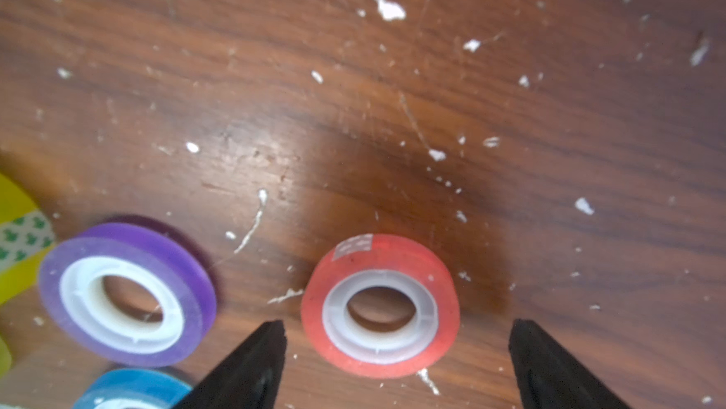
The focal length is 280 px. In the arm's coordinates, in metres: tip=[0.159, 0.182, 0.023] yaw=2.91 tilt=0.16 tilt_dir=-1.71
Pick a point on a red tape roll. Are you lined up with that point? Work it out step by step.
Red tape roll: at (380, 260)
Spot straight below the gripper: (386, 311)
Gap right in the image ≈ -0.001 m
Gap up in the image ≈ 0.026 m
Image right, in the arm's axes = (cos(yaw), sin(yaw)) = (cos(2.91), sin(2.91)) = (-0.973, 0.230)
Image up, in the arm's axes = (-sin(yaw), cos(yaw)) = (-0.230, -0.973)
Move = gap right × image right + gap up × image up = -0.001 × (-0.973, 0.230) + 0.026 × (-0.230, -0.973) = (-0.005, -0.026) m
Target = tip + move = (0.159, 0.182) + (-0.005, -0.026) = (0.154, 0.156) m
Length of the move = √((-0.005)² + (-0.026)²) = 0.026 m
Lined up (within 0.02 m)? 0.026 ≥ 0.02, so no
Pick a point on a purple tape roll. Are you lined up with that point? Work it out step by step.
Purple tape roll: at (122, 249)
Spot straight below the gripper: (386, 311)
Gap right in the image ≈ -0.086 m
Gap up in the image ≈ 0.029 m
Image right, in the arm's axes = (cos(yaw), sin(yaw)) = (cos(2.91), sin(2.91)) = (-0.973, 0.230)
Image up, in the arm's axes = (-sin(yaw), cos(yaw)) = (-0.230, -0.973)
Move = gap right × image right + gap up × image up = -0.086 × (-0.973, 0.230) + 0.029 × (-0.230, -0.973) = (0.077, -0.048) m
Target = tip + move = (0.159, 0.182) + (0.077, -0.048) = (0.236, 0.134) m
Length of the move = √(0.077² + (-0.048)²) = 0.091 m
Lined up (within 0.02 m)? 0.091 ≥ 0.02, so no
